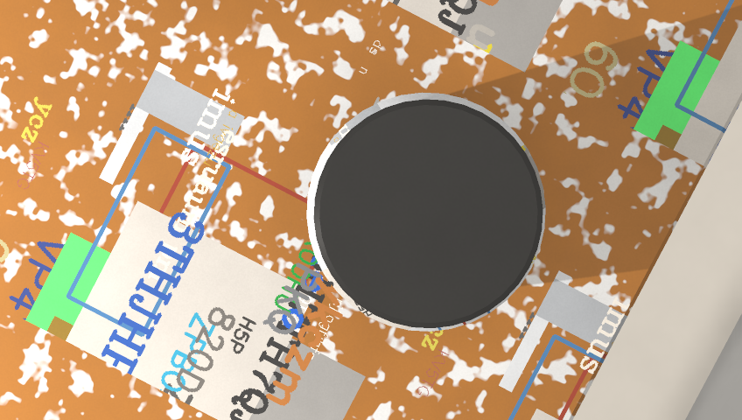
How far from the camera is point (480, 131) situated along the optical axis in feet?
1.40

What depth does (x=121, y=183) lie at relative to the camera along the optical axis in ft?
1.82

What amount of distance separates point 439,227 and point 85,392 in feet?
0.69

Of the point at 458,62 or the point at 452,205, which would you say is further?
the point at 458,62

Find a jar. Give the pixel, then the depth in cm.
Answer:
(425, 212), 42.6 cm

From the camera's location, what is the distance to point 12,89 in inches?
21.82

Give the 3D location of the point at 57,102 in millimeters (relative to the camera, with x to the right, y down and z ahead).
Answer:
(-135, -46, 554)

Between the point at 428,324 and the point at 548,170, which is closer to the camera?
the point at 428,324

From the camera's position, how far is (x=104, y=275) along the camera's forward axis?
557 millimetres

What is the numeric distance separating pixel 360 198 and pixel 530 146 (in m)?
0.15

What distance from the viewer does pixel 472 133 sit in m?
0.42

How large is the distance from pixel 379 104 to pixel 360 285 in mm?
64

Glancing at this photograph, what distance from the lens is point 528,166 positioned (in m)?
0.43

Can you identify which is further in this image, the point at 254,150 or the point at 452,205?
the point at 254,150

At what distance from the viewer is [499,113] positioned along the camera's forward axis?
554mm

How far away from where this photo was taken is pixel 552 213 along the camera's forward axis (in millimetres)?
555

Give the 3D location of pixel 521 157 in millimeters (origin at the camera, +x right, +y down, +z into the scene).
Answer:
(49, -17, 426)

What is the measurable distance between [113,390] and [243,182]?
0.11 metres
